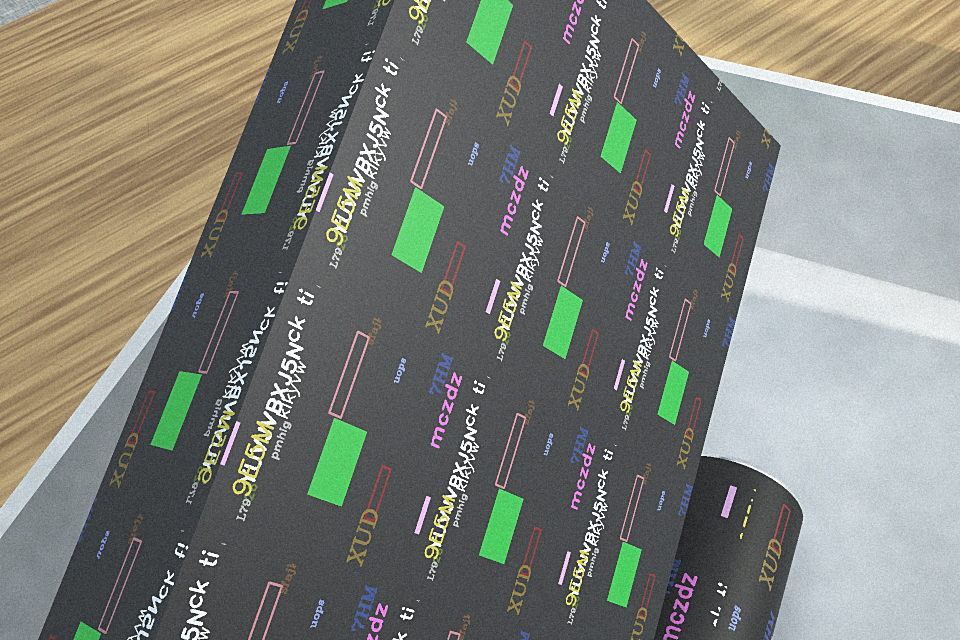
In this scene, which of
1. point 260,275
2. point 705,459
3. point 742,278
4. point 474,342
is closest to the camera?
point 260,275

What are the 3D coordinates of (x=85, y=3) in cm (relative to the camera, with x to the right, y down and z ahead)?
(-29.8, -23.9, 77.1)

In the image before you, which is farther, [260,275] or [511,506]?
[511,506]

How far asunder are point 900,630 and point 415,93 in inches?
13.15

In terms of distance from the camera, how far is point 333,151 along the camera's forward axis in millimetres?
258

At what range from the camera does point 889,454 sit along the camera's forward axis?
50.3cm

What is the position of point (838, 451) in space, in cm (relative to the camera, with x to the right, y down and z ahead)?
(17.7, 6.5, 50.5)

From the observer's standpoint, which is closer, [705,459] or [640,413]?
[640,413]

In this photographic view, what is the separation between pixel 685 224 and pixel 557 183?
0.070m

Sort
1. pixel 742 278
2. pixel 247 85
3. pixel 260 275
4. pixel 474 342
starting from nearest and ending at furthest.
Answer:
1. pixel 260 275
2. pixel 474 342
3. pixel 742 278
4. pixel 247 85

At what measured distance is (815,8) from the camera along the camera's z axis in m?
0.722

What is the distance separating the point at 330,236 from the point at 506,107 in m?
0.074

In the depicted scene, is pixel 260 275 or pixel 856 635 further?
pixel 856 635

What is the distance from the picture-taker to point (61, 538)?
15.95 inches

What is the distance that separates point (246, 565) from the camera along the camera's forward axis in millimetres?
243

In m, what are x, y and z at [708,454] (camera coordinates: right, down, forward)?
(0.098, 0.058, 0.436)

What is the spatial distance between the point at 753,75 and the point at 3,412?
429mm

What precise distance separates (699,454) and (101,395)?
0.234 metres

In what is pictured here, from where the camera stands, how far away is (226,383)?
248 millimetres

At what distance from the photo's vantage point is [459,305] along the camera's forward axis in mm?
288

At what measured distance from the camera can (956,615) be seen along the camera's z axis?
1.486 ft

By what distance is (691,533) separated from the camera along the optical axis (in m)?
0.414

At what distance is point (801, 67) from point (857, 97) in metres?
0.210
